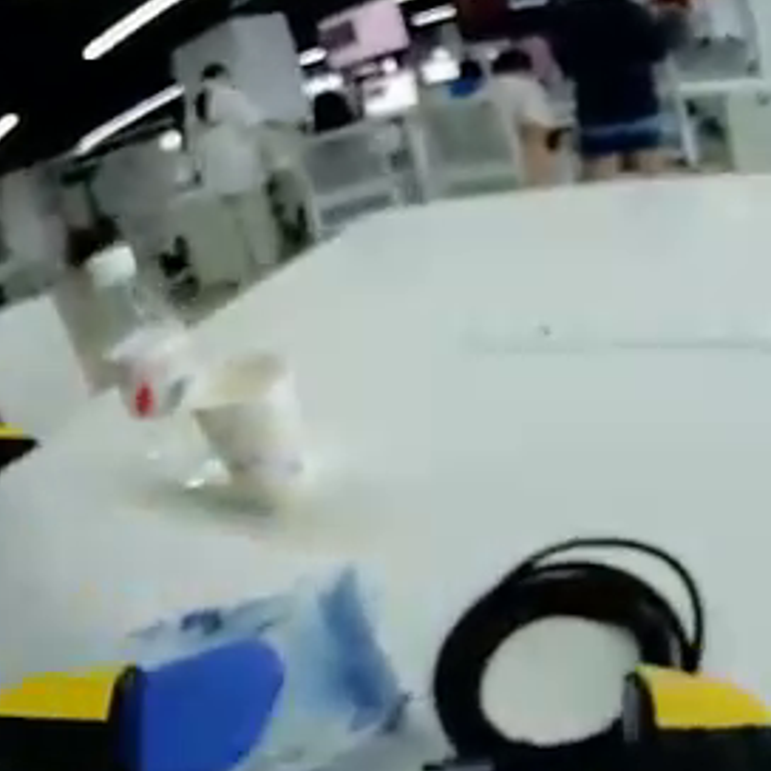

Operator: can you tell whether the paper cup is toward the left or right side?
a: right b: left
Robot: b: left
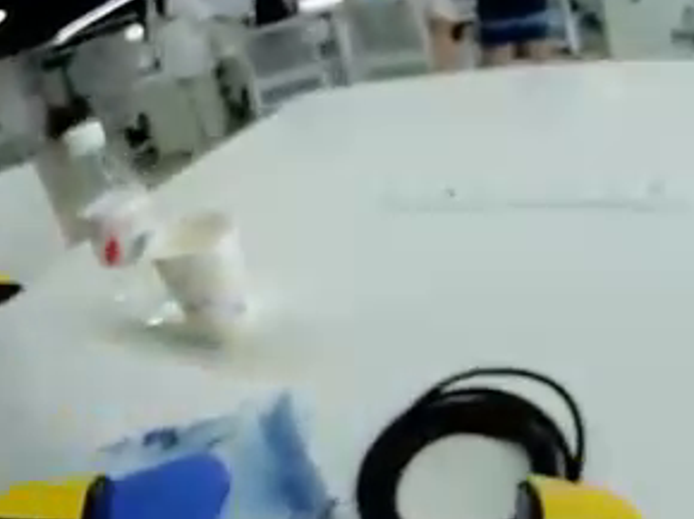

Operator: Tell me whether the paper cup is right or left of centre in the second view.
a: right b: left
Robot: b: left
